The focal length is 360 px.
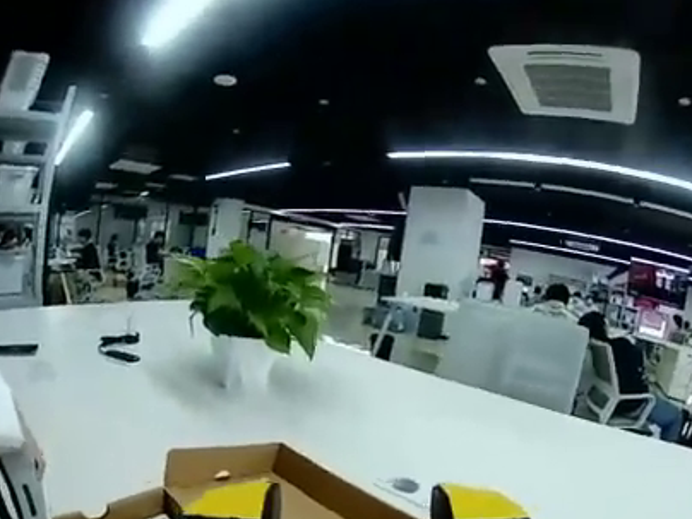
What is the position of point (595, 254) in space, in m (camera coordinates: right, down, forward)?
(3.567, -0.239, 4.323)

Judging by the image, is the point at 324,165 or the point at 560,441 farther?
the point at 324,165

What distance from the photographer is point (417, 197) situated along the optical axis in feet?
17.850

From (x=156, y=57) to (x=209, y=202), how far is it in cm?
309.7

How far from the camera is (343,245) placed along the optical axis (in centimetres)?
548.8

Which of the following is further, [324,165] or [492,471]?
[324,165]

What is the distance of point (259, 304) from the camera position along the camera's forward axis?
717 millimetres

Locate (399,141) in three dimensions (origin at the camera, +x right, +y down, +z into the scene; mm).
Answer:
(582, -1315, 3803)

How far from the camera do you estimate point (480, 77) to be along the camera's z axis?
7.584ft

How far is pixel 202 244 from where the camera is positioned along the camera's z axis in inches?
208.42

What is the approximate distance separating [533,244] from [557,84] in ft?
10.982

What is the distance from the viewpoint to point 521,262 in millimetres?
4834

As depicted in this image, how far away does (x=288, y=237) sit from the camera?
5389 mm

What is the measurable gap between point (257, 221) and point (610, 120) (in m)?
4.701

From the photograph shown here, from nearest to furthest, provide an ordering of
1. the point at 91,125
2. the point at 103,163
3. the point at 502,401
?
the point at 502,401 → the point at 91,125 → the point at 103,163

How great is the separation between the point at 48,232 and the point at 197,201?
3760mm

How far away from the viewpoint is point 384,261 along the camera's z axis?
214.70 inches
